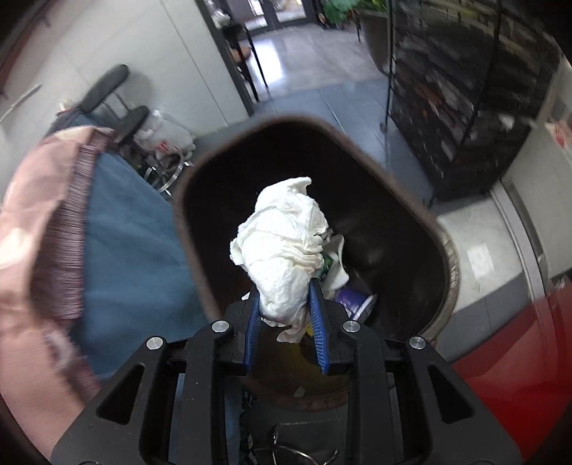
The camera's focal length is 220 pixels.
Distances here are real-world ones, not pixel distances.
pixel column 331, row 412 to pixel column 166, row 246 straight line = 63.9 cm
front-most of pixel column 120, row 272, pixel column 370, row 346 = pixel column 370, row 346
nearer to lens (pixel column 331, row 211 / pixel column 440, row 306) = pixel column 440, row 306
